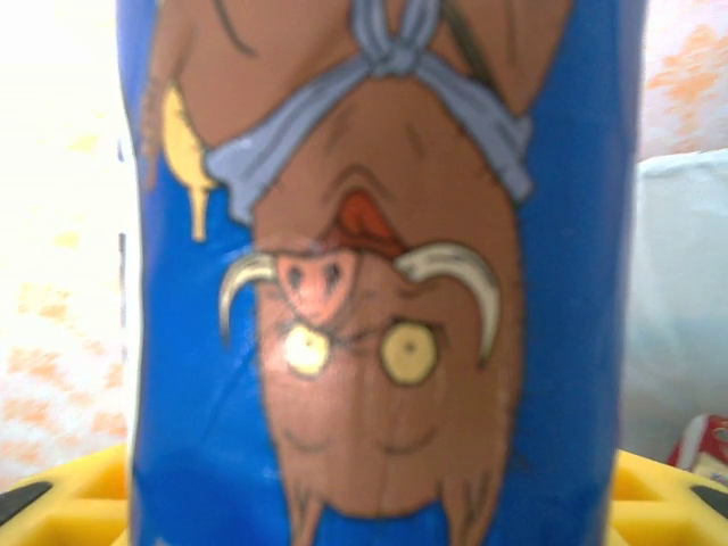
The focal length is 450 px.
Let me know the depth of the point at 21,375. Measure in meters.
I'd say 0.472 metres.
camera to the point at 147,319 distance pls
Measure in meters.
It's roughly 0.056 metres from the lens.
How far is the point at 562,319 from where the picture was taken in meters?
It's 0.055 metres away.
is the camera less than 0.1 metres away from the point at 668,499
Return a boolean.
True
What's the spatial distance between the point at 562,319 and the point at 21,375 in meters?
I'd say 0.585 metres.
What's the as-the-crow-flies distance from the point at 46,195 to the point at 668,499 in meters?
That's roughly 0.419 metres.
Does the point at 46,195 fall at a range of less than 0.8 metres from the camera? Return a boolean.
True
